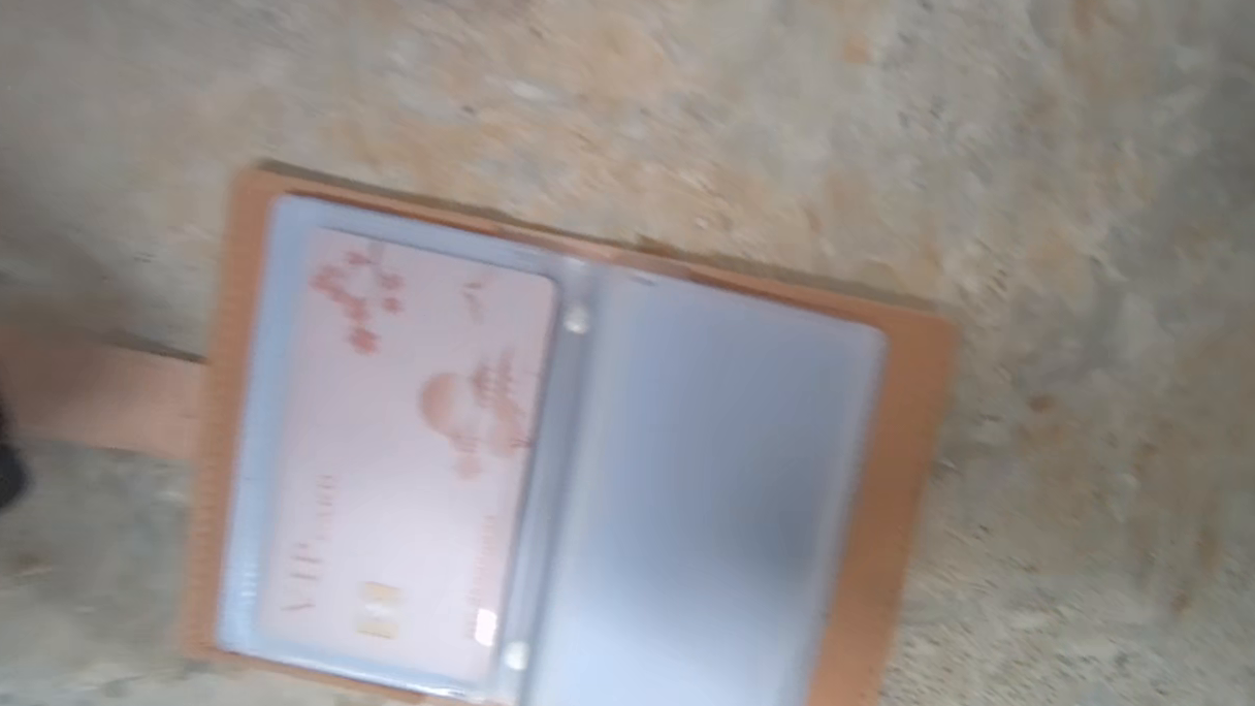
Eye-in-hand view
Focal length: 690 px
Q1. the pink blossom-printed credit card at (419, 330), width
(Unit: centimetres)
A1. About 5.6 cm, judging by the image.

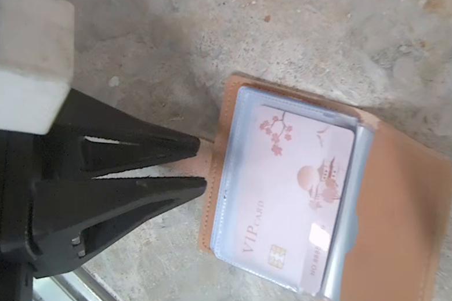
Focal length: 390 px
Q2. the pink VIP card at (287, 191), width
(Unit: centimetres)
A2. About 6.3 cm, judging by the image.

